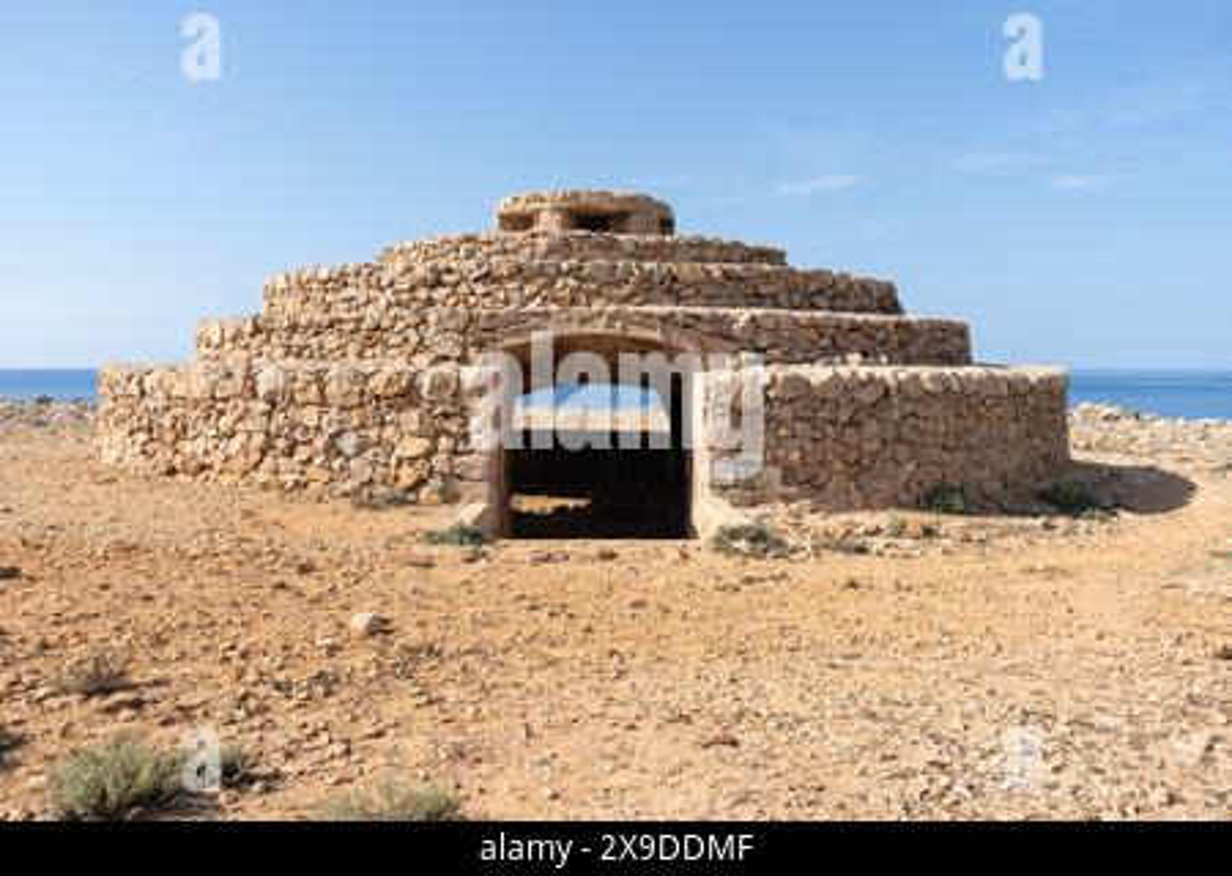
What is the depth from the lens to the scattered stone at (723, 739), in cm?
419.5
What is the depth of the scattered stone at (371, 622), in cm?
582.8
